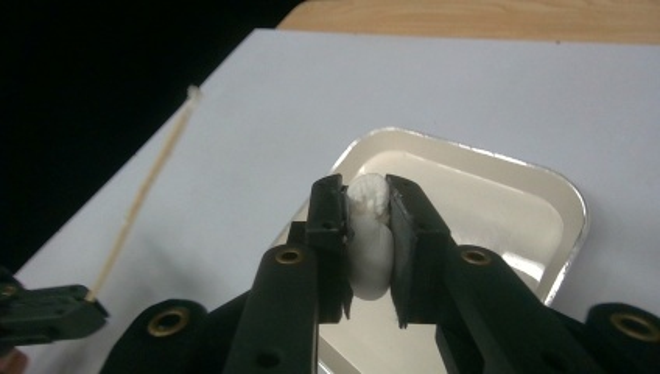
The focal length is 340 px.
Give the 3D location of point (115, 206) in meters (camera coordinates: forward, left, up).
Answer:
(0.389, 0.247, -0.021)

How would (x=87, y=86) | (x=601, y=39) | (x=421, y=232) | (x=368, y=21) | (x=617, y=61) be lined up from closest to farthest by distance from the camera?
(x=421, y=232) → (x=617, y=61) → (x=601, y=39) → (x=368, y=21) → (x=87, y=86)

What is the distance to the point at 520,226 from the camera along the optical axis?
18.4 centimetres

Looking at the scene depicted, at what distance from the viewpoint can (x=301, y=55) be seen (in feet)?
1.299

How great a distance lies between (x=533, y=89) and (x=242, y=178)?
24.5 cm

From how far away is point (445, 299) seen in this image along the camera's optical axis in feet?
0.252

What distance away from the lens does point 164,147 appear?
0.416 meters

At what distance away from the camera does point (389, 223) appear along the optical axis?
9.6 cm

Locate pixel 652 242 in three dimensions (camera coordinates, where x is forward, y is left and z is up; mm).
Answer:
(156, -151, -25)

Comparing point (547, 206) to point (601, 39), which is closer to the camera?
point (547, 206)

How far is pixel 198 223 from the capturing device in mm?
307

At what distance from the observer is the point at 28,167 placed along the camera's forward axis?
69.1 centimetres

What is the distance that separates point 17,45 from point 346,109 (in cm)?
69.1

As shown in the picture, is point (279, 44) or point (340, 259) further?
point (279, 44)

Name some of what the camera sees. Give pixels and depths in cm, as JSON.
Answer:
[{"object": "tray", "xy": [497, 167], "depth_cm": 19.7}]

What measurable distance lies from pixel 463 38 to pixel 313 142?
158 millimetres

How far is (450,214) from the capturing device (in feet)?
0.674

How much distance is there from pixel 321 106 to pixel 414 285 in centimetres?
26.7
